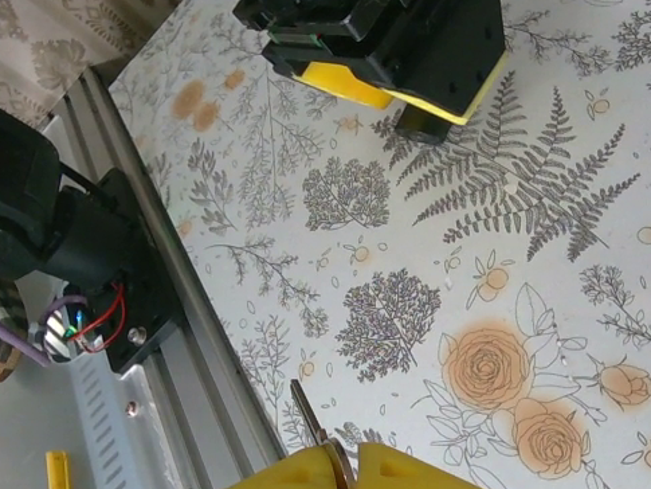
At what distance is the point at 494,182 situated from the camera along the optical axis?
0.902 feet

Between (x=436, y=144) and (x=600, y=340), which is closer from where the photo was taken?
(x=600, y=340)

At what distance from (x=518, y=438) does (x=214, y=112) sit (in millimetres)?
347

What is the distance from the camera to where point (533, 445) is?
21.4 cm

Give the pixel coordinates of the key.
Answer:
(309, 417)

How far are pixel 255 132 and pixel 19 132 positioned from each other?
157 mm

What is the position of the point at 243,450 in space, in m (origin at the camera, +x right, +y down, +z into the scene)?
(-0.047, 0.118, 0.295)

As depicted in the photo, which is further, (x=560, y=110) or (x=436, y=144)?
(x=436, y=144)

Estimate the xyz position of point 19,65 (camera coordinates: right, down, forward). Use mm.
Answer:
(-344, -201, 602)

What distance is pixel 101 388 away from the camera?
1.266 ft

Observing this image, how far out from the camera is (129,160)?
19.48 inches

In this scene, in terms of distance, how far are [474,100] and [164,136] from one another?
323 millimetres

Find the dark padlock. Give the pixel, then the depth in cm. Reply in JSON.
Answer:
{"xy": [419, 124], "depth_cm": 30.2}

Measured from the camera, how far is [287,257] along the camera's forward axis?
13.20 inches

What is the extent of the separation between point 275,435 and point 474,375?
0.390ft

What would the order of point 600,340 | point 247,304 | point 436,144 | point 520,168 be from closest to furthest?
point 600,340 < point 520,168 < point 436,144 < point 247,304

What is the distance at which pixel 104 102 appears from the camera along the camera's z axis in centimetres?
57.1

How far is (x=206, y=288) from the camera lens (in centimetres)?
36.7

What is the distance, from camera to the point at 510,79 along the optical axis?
0.295 meters
